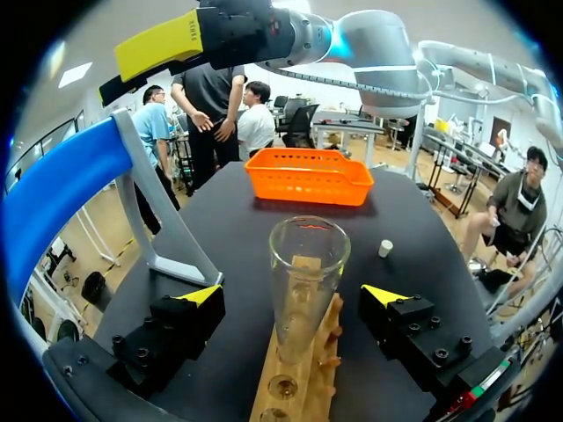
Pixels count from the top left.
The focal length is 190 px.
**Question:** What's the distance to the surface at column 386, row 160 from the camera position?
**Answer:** 296.7 cm

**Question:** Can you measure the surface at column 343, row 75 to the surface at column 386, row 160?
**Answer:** 232.7 cm

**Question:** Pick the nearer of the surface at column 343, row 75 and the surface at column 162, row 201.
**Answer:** the surface at column 162, row 201

